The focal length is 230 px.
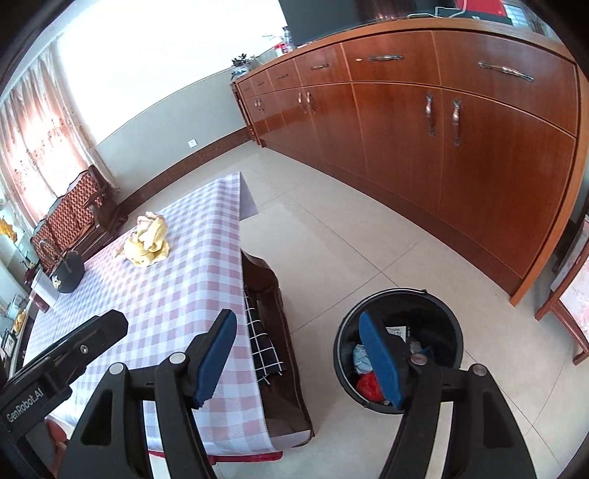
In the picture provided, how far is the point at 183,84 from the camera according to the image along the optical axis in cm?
171.2

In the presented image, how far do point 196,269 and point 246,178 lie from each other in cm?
148.2

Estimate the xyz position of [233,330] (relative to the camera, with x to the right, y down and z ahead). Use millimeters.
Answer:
(-33, 39, 109)

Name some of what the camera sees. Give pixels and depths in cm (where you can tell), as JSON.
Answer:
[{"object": "dark round teapot", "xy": [68, 273]}, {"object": "black bin", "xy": [399, 295], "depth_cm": 41.2}]

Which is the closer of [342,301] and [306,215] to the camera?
[342,301]

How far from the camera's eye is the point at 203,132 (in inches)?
85.30

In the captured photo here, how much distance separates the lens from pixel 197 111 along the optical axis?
1.98 meters

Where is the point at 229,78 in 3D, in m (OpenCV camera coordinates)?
(-0.748, -1.960, 1.877)

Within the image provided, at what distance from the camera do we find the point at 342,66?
61.5cm

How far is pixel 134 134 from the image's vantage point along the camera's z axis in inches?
69.35

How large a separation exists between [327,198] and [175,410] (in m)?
1.14

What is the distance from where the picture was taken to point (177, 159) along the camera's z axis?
221.5 cm

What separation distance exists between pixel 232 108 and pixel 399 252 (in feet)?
7.95

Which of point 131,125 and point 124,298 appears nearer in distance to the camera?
point 124,298

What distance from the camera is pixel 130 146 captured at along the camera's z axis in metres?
1.81

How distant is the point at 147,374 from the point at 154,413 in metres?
0.17

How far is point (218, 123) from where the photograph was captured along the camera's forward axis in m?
2.18

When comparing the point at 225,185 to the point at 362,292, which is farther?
the point at 362,292
